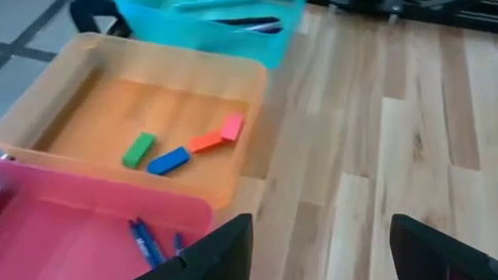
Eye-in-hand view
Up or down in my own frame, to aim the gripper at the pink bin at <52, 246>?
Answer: down
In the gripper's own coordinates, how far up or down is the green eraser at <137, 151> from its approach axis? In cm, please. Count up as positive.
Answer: -5.6
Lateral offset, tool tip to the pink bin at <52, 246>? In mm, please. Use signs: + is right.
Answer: -266
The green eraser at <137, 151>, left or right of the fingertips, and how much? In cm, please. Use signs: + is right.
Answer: -20.5
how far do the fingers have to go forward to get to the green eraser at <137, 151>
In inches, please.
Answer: 11.3
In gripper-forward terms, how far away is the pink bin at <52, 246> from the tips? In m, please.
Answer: 0.199
